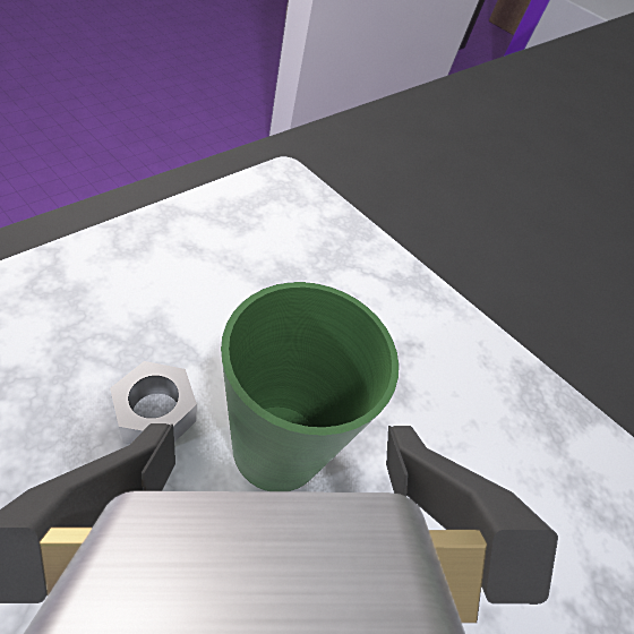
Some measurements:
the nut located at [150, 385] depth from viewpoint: 26.3 cm.
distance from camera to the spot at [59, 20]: 169.9 cm.
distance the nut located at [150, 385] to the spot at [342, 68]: 133.3 cm.
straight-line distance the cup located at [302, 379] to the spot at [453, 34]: 177.7 cm.
